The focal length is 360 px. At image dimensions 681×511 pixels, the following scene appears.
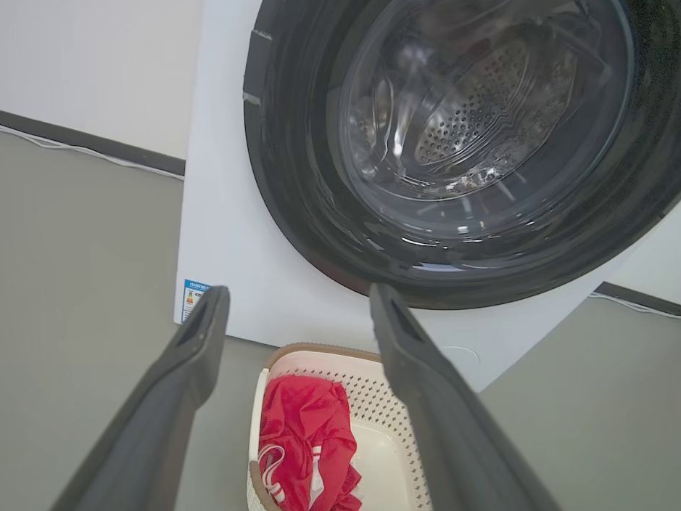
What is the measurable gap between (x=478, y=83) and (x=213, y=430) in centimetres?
59.6

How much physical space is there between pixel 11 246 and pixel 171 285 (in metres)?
0.323

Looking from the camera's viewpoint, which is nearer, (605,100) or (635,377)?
(605,100)

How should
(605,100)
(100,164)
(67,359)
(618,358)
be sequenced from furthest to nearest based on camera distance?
(618,358), (100,164), (67,359), (605,100)

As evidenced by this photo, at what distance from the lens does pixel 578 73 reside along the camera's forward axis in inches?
15.72

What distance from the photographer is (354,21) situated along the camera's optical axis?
331 millimetres

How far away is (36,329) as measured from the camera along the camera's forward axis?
0.533m

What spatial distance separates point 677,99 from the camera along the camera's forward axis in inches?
14.57

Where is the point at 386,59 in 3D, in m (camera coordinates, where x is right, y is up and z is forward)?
(0.051, 0.217, 0.389)

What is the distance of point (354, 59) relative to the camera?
14.40 inches

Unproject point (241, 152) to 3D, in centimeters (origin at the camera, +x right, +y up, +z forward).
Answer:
(-11.8, 12.3, 41.0)

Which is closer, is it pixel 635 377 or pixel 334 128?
pixel 334 128

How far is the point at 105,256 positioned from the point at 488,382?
0.803 metres

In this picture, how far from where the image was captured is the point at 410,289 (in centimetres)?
51.9

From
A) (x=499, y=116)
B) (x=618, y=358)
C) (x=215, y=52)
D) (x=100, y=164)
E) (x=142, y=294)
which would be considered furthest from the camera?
(x=618, y=358)

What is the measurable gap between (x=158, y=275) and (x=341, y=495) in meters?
0.521

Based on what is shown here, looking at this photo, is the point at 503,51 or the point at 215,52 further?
the point at 503,51

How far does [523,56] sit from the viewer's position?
1.320 ft

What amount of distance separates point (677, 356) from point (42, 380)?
63.38 inches

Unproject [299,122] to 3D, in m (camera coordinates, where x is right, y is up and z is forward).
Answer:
(-0.046, 0.146, 0.379)

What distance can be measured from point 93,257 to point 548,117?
2.661ft

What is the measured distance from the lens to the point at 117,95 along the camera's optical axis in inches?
30.52

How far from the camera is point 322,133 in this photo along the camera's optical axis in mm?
401
